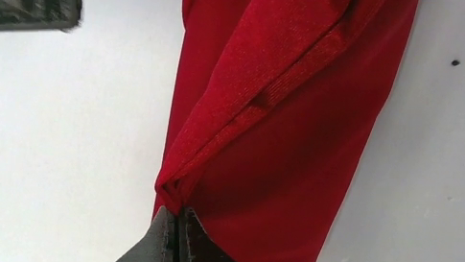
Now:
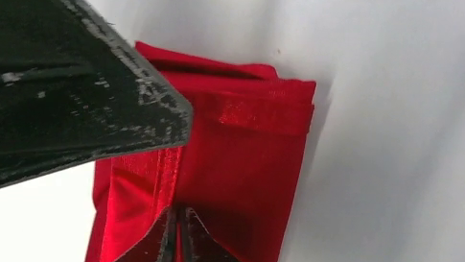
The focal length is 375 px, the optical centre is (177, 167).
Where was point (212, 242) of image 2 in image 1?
on the gripper
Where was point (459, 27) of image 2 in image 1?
out of view
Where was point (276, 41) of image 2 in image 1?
out of view
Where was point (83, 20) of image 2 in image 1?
moved
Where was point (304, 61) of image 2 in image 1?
out of view
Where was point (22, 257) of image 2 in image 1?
[75, 134]
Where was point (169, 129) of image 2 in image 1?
moved
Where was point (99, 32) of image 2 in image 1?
out of view
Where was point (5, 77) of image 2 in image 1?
out of view
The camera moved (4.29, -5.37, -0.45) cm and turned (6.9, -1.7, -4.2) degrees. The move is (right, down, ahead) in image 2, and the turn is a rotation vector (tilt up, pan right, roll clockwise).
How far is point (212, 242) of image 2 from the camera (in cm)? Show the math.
Same point in image 1: it moves with the camera, so can't triangulate
Depth ≈ 10.4 cm
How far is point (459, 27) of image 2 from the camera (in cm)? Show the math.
Same point in image 1: out of view, so can't triangulate
Depth ≈ 11.4 cm
